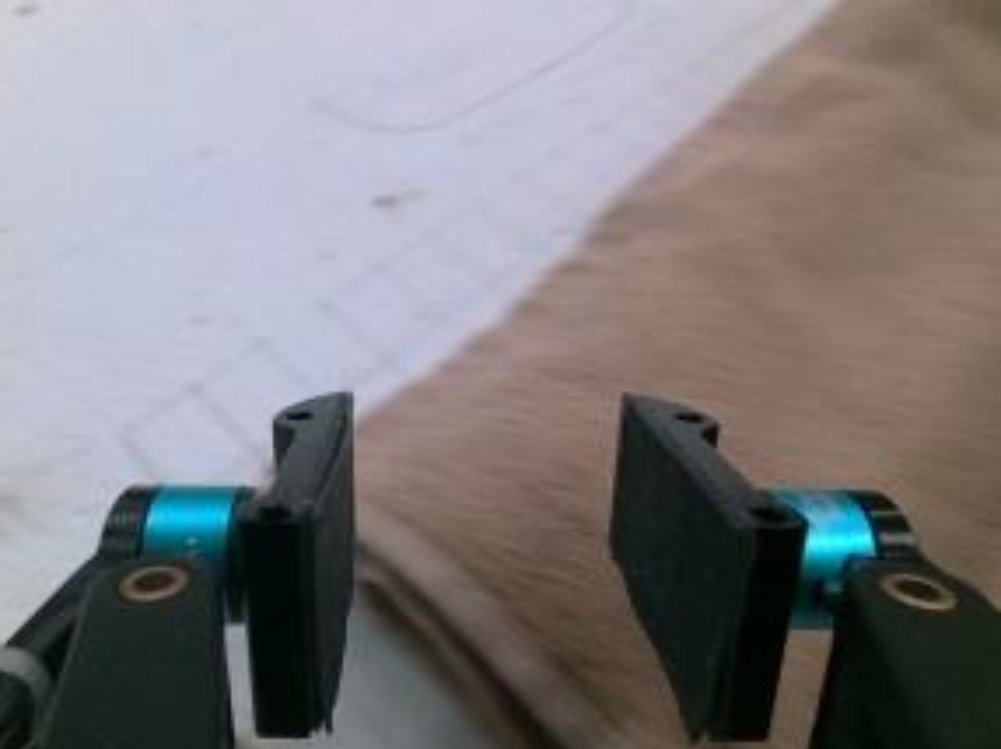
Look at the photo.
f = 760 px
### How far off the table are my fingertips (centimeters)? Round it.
5

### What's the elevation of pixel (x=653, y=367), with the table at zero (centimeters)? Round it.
0

